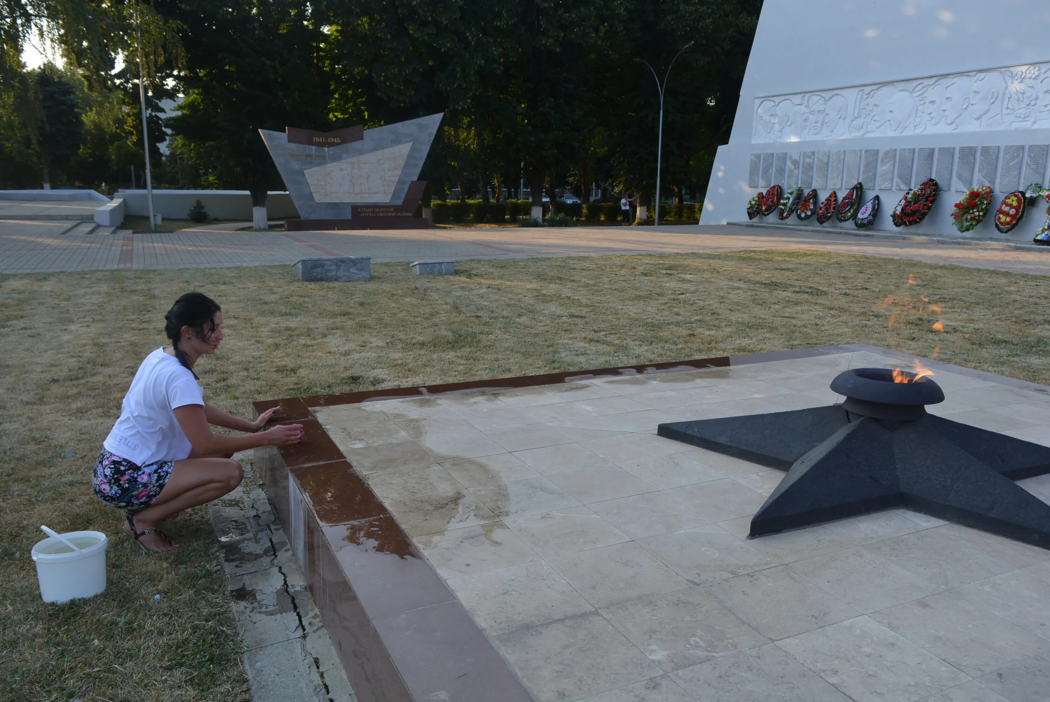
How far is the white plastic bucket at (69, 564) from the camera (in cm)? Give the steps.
Opposite edges: (47, 527), (47, 602)
Physical size: about 27.3 cm
Size in the image = 602 - 527 = 75 px
Focal length: about 780 px
Depth = focal length * physical size / size in the image = 780 * 27.3 / 75 = 283.9 cm
